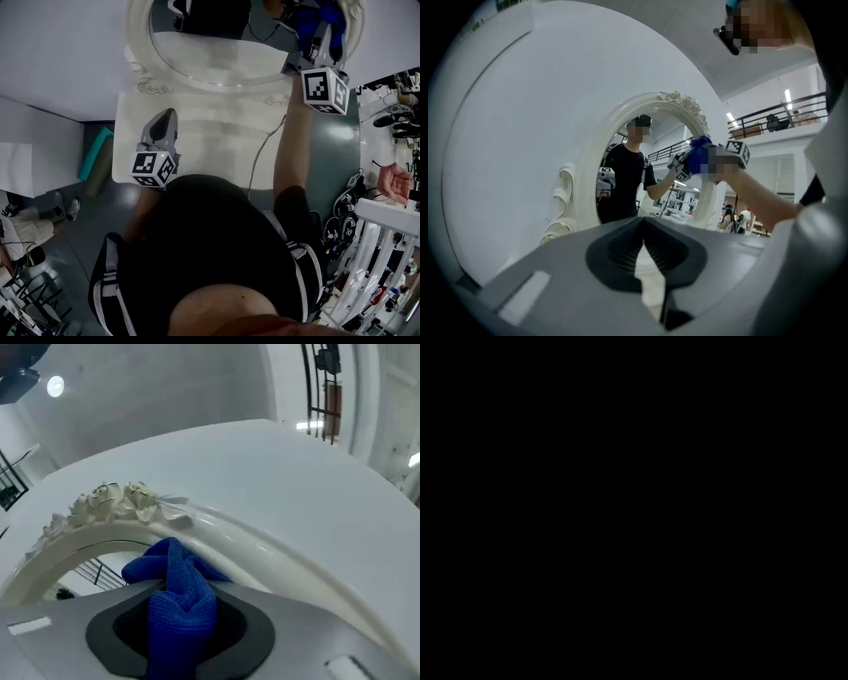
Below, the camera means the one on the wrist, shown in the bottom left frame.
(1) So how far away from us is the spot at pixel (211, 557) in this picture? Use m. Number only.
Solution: 0.099
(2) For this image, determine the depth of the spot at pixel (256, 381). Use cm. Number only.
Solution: 260.8
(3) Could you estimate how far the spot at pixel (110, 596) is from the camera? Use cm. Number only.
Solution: 5.9
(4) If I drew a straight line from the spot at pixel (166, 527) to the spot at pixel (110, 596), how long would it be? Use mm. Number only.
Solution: 74
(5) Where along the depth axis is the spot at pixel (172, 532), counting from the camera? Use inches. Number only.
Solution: 4.7
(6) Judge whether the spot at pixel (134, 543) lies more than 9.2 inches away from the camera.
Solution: No
